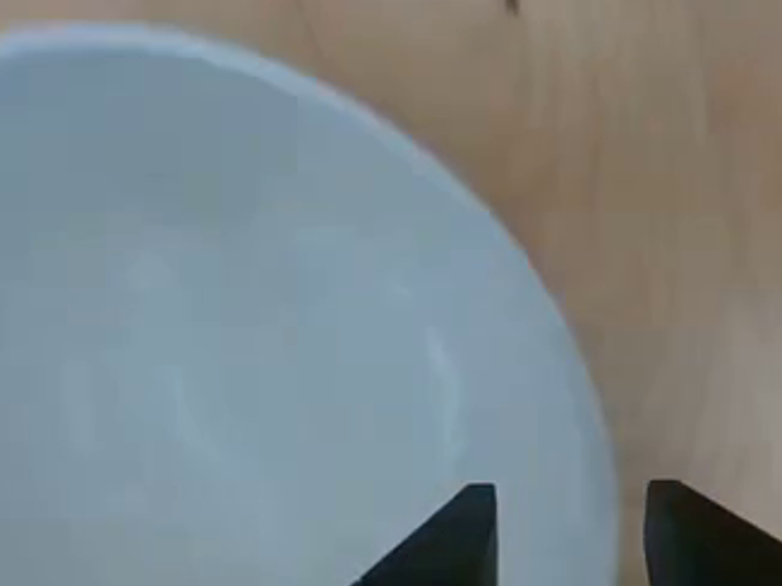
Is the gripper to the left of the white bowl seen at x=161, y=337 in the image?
no
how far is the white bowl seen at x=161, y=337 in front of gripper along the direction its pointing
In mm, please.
81 mm
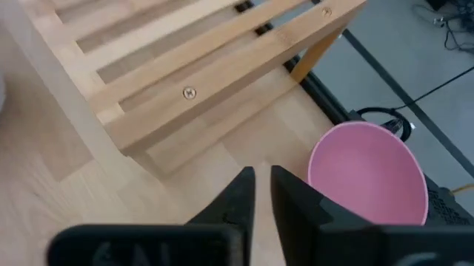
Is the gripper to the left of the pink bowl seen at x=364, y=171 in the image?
yes
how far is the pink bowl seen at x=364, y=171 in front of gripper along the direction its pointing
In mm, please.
217 mm
